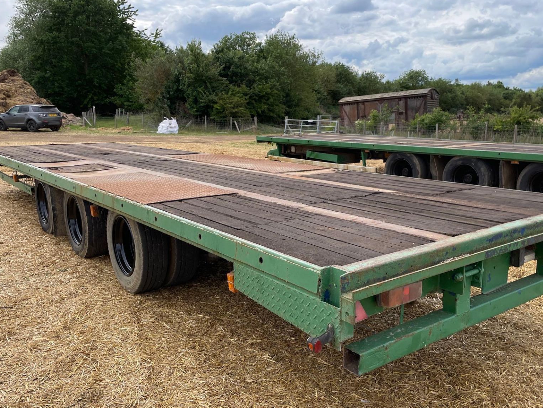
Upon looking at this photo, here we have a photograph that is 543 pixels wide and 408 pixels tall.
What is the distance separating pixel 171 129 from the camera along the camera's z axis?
32.5 m

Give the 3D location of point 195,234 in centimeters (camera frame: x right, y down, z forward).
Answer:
(-47, 19, 320)

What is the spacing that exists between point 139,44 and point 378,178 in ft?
163

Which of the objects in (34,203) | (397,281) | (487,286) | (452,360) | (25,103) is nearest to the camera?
(397,281)

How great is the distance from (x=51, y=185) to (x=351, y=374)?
4.44 m

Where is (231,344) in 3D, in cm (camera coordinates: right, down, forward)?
(-30, 104, 379)

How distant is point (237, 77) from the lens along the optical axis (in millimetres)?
38240

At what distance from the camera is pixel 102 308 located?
4477mm

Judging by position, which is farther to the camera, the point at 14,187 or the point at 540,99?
the point at 540,99

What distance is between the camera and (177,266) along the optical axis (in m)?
4.59

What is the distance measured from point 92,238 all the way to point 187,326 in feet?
7.06

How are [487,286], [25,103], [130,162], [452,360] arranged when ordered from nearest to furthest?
1. [487,286]
2. [452,360]
3. [130,162]
4. [25,103]

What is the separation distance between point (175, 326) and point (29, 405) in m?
1.26

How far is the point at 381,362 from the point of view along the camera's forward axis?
2.42 meters

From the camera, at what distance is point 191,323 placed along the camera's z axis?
4.16 metres

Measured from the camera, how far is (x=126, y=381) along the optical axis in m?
3.31

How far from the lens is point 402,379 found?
331cm

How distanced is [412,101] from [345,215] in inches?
1281

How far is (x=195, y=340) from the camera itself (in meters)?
3.87

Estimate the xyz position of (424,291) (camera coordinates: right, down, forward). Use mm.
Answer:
(796, 453, 2635)

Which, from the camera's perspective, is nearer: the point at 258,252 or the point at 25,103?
the point at 258,252

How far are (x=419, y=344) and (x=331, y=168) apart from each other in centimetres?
419

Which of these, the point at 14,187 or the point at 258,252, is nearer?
the point at 258,252
